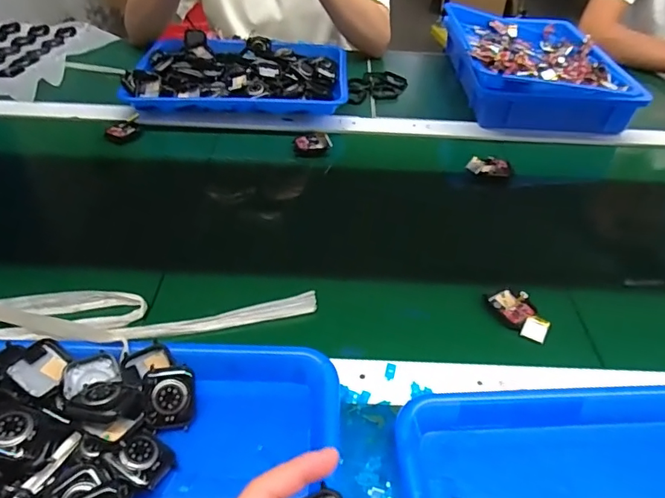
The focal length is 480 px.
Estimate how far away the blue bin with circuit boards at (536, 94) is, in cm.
80.2
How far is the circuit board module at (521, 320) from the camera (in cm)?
46.3
